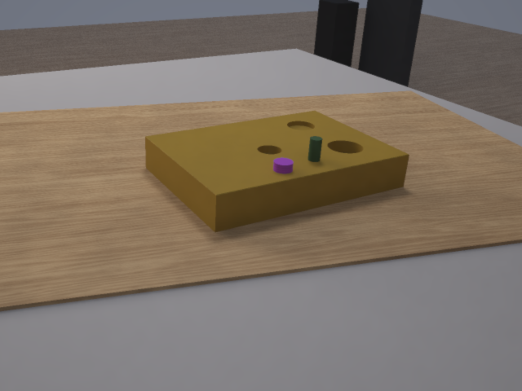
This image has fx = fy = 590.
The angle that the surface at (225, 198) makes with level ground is 89°.
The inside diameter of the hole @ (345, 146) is 3.1 cm.
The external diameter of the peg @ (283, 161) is 1.6 cm.
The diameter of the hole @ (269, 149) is 2.1 cm.
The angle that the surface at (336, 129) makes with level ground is 0°.
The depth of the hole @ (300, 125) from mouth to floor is 0.5 cm.
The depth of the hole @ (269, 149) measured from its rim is 0.7 cm.
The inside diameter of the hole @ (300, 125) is 2.7 cm.
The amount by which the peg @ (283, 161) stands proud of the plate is 0.7 cm.
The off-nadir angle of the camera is 64°.
